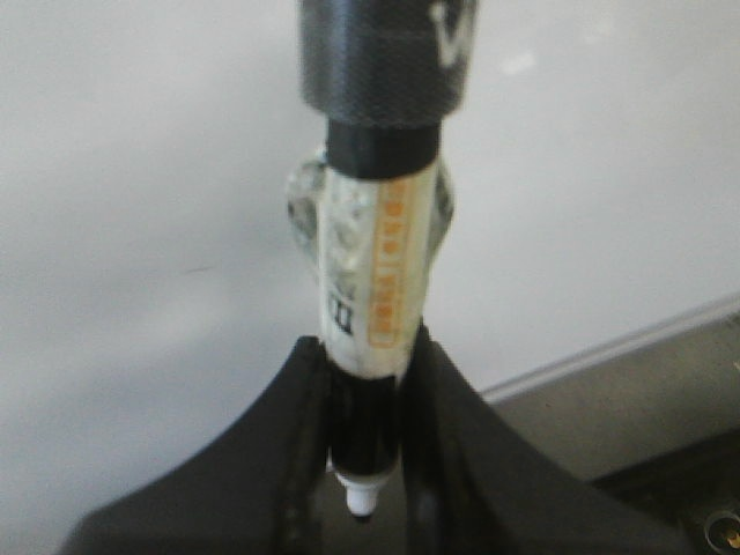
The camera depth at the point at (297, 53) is 14.2 cm.
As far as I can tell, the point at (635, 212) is 21.6 cm from the camera.
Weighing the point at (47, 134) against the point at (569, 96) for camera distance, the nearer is the point at (47, 134).
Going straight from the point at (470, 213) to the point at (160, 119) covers 10.4 cm.
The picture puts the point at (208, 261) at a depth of 18.4 cm.
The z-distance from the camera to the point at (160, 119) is 14.6 cm.
